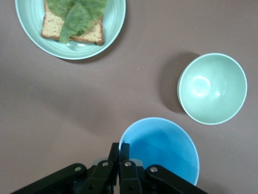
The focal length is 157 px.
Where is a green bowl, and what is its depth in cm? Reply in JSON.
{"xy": [212, 88], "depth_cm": 33.9}
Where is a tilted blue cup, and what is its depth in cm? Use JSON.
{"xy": [165, 147], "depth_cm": 18.4}
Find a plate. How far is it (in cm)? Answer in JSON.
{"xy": [113, 24], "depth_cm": 31.3}
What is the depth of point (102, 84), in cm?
33.2
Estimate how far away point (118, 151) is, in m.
0.145
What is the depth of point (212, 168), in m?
0.372
